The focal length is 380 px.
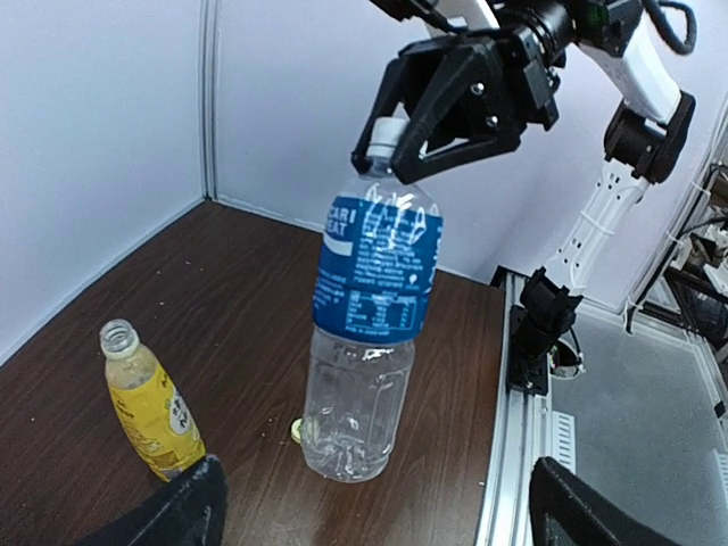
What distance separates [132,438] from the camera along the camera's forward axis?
0.947ft

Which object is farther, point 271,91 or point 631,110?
point 271,91

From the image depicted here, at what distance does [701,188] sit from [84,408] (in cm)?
104.4

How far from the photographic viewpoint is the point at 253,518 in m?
0.34

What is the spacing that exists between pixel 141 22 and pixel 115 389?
2.067ft

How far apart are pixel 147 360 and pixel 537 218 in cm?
69.2

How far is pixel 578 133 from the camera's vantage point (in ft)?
1.91

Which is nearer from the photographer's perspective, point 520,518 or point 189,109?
point 520,518

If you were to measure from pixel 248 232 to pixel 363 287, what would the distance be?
2.079 ft

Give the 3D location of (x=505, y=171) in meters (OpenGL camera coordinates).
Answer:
(0.247, 0.213, -0.669)

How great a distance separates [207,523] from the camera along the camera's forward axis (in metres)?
0.08

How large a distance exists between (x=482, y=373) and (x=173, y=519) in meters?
0.54

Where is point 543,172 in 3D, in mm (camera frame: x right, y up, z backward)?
(315, 210, -646)

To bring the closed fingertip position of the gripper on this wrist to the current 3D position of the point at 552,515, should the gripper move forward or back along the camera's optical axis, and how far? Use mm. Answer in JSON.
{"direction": "back", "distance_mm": 17}

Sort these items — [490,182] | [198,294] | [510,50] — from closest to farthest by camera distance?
[510,50], [198,294], [490,182]

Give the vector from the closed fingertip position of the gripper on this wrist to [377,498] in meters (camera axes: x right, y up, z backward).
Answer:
(0.003, -0.186, -0.291)

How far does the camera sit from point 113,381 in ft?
0.81

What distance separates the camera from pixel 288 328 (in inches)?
22.32

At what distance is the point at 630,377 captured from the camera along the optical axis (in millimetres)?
581

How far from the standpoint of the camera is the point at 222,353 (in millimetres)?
508

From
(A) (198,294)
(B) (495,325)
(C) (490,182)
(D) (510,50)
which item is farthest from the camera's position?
(C) (490,182)

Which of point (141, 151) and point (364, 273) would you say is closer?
point (364, 273)

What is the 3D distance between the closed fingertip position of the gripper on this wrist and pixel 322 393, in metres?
0.11

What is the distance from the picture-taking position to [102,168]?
54.2 cm

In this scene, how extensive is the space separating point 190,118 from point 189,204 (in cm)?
20.3

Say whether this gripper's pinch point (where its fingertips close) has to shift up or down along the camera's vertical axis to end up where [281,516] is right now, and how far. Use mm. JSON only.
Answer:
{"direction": "down", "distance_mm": 194}

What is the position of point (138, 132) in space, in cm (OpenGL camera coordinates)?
(-44.6, 28.8, -59.2)
